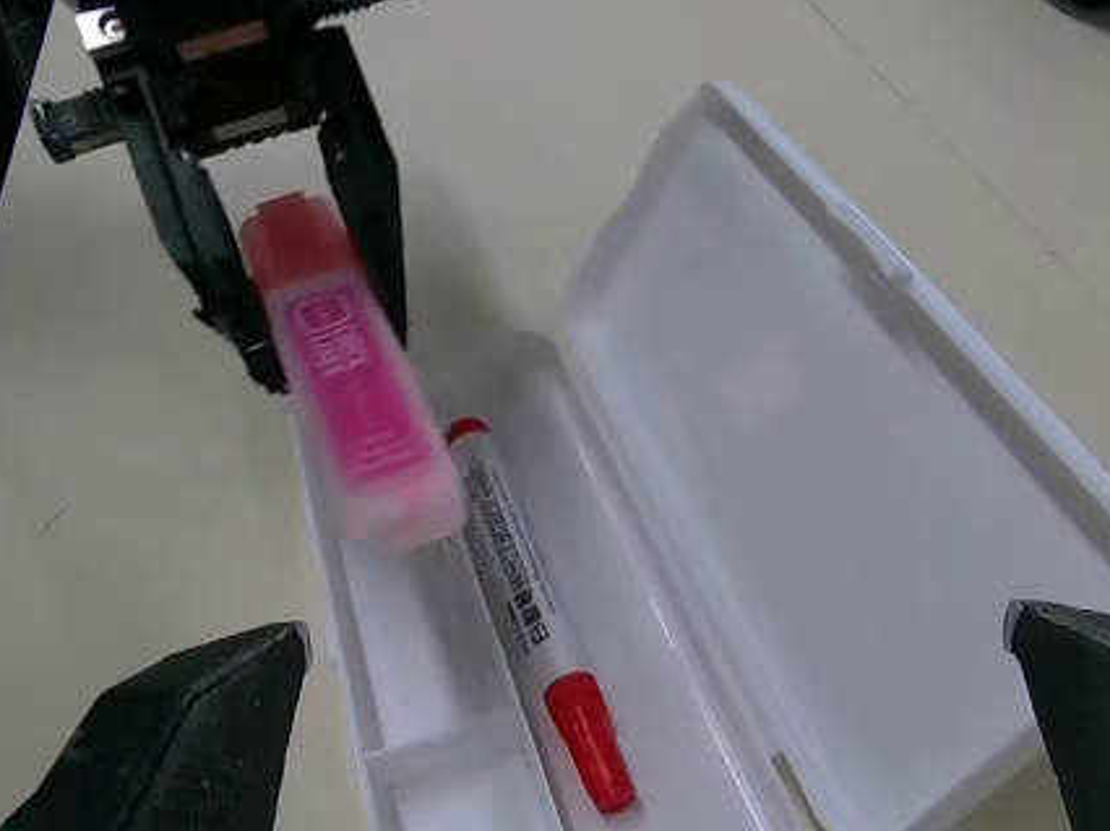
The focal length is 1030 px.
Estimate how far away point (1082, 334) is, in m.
0.33
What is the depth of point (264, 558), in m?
0.28
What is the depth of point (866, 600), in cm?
21.2
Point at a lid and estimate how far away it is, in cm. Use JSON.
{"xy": [850, 485], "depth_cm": 21.9}
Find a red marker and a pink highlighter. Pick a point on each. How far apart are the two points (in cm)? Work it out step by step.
Red marker: at (538, 631), depth ≈ 24.9 cm
Pink highlighter: at (353, 384), depth ≈ 21.4 cm
Difference in the image plane ≈ 6.6 cm
Depth difference = 24.9 - 21.4 = 3.5 cm
Straight-line distance = √(difference in the image plane² + depth difference²) = √(6.6² + 3.5²) = 7.5 cm
